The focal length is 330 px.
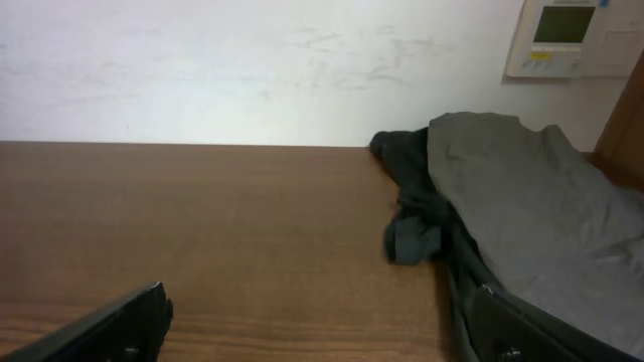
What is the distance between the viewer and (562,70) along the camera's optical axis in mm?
553

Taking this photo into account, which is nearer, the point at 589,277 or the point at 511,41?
the point at 589,277

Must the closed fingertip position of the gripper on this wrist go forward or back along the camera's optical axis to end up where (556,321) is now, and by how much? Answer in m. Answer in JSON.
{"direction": "back", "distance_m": 0.026}

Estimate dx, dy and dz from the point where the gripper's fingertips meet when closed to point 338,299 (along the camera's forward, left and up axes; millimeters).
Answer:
(216, -19, -79)

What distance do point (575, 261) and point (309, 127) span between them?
443mm

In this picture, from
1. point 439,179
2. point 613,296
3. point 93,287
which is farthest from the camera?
point 439,179

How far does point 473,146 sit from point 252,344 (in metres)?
0.380

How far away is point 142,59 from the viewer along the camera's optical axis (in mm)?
555

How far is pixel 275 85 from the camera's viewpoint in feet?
1.892

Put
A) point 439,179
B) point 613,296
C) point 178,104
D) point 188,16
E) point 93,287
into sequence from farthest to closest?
1. point 178,104
2. point 188,16
3. point 439,179
4. point 93,287
5. point 613,296

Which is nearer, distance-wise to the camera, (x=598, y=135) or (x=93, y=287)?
(x=93, y=287)

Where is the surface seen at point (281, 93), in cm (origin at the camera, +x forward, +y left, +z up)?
(58.3, 6.7, 15.5)

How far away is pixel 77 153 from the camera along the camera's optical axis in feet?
1.926

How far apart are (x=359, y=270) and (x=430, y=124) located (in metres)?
0.306

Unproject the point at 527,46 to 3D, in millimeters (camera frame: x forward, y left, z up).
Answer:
(534, -345, 220)

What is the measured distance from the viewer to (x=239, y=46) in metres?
0.544

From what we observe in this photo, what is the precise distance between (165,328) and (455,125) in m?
0.501

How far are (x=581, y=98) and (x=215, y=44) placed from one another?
654 millimetres

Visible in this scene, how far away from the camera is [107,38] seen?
1.764 feet

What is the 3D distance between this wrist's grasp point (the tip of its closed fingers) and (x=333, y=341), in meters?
0.204

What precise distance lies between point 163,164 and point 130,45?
8.11 inches

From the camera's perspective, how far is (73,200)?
45.5 centimetres

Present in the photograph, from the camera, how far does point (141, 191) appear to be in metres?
0.476

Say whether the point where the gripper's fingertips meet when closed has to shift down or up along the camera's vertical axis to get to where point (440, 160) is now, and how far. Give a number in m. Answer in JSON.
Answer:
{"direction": "up", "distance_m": 0.063}

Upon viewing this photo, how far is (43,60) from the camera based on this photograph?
0.555 m

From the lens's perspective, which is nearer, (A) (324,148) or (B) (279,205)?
(B) (279,205)

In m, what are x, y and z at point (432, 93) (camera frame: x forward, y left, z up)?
(0.583, -0.202, 0.155)
